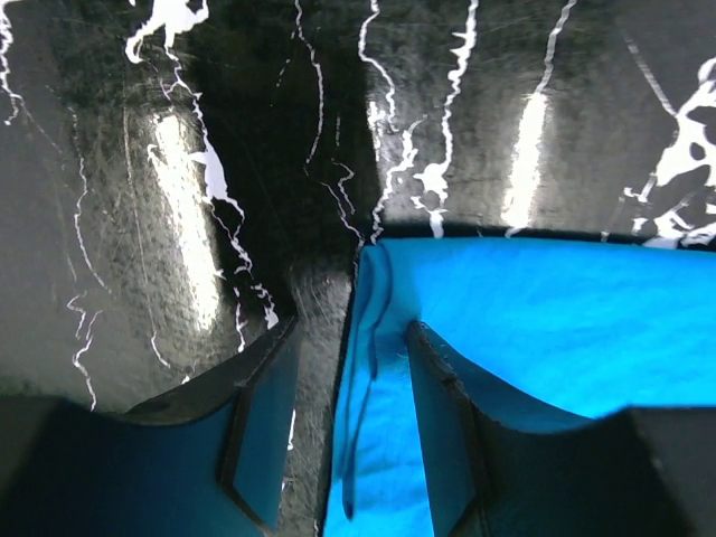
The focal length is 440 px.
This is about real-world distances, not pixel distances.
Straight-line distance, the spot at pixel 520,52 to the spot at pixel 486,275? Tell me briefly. About 6.8 centimetres.
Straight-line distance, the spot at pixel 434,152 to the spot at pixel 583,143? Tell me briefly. About 4.9 centimetres.
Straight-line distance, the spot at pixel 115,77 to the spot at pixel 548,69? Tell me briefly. About 11.6 centimetres.
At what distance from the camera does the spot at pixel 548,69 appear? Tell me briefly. I'd say 12.4 centimetres.
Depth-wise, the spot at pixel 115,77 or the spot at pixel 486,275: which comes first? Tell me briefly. The closer one is the spot at pixel 115,77.
